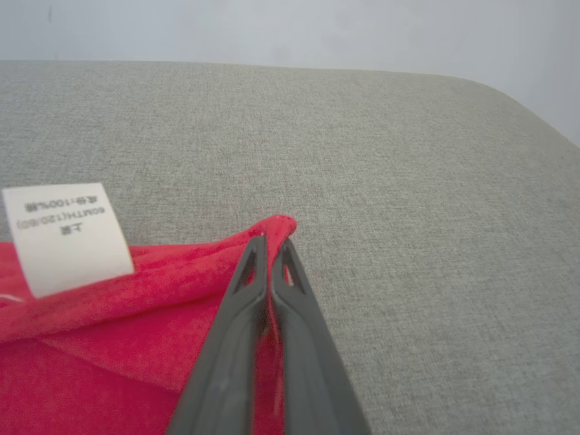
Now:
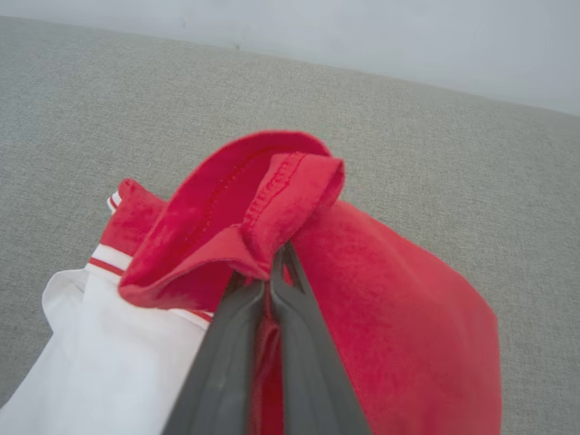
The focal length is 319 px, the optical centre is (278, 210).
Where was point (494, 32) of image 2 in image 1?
[303, 19]
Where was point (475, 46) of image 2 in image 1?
[291, 37]
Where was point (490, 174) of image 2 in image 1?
[286, 108]
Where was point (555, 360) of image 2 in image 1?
[378, 280]
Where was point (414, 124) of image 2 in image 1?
[200, 82]
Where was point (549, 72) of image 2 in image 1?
[367, 50]
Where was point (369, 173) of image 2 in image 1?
[123, 124]
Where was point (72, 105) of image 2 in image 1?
out of view
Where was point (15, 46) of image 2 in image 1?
out of view
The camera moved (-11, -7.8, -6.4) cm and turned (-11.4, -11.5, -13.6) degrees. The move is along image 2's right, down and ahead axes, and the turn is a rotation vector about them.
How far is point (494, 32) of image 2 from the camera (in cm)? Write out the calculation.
Same point in image 1: (303, 19)
Lens distortion: too large to triangulate
Estimated depth ≈ 42.5 cm
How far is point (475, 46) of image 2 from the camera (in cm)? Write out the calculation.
Same point in image 1: (291, 37)
Lens distortion: small
Without the rotation = (291, 37) rotated by (11.4, 11.5, 13.6) degrees = (421, -49)
Disparity in y = -49 − 46 = -95 px
Pixels from centre = -49 − 210 = -259 px
Depth = (focal length × move down − pixels from centre × move ahead) / disparity = (319 × (-7.8) − (-259) × (-6.4)) / (-95) = (-2488.2 − 1657.6) / (-95) = -4145.8 / (-95) = 43.6 cm
